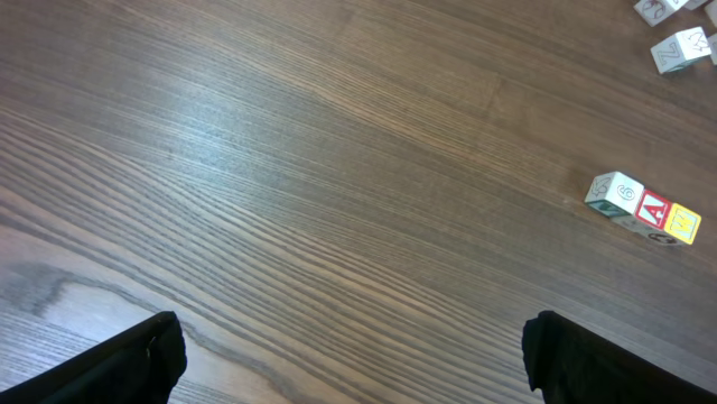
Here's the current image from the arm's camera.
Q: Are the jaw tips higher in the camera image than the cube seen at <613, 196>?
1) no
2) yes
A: 1)
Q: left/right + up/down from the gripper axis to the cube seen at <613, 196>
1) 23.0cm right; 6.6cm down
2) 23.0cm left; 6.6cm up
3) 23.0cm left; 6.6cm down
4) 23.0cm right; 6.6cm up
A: 1)
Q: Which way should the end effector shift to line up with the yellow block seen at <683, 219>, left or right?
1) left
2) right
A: 2)
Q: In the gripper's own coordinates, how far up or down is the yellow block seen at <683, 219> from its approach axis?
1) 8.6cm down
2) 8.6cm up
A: 1)
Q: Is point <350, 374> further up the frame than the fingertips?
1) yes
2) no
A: 2)
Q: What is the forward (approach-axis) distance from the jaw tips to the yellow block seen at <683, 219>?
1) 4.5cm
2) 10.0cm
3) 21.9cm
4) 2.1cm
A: 3)
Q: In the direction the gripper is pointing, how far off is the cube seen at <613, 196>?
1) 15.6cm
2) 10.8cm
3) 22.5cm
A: 3)
